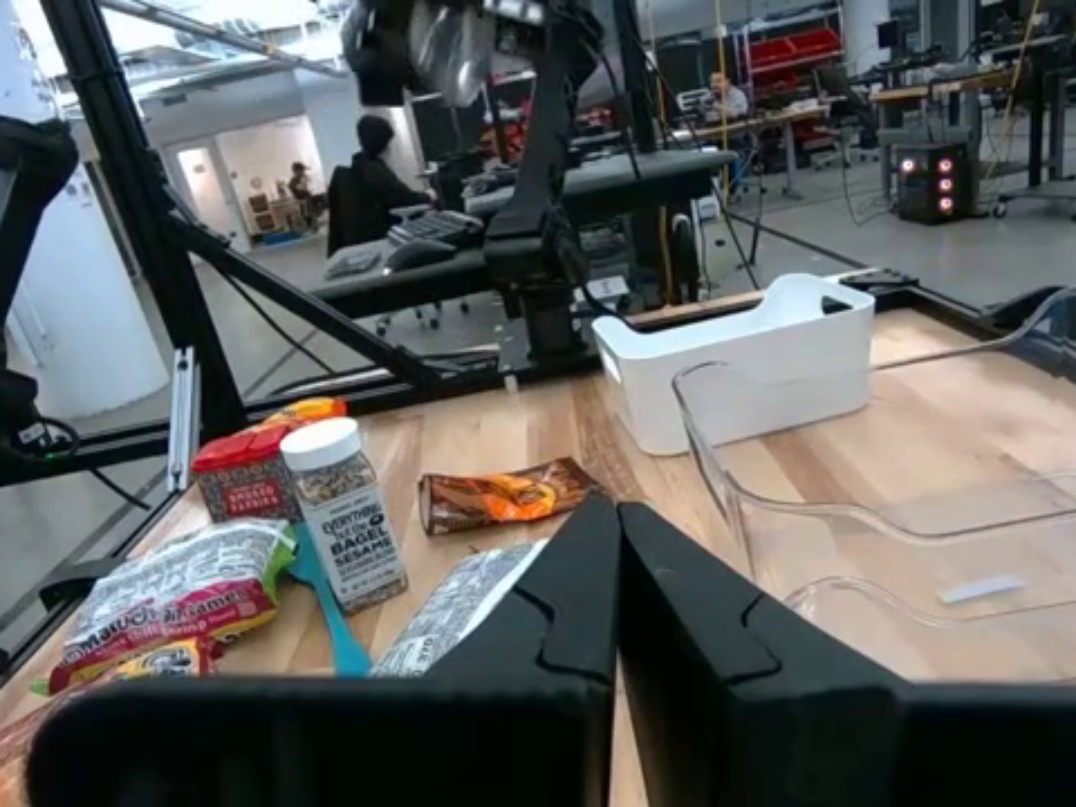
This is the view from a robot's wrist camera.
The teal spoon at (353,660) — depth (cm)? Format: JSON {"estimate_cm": 39.1}
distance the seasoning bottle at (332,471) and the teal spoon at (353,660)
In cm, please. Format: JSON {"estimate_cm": 10.3}
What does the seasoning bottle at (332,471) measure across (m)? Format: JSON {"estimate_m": 0.044}
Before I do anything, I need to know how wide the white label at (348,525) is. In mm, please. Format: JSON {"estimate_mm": 42}
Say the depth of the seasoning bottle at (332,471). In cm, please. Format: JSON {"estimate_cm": 40.6}
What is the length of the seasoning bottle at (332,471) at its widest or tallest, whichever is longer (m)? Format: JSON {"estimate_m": 0.113}
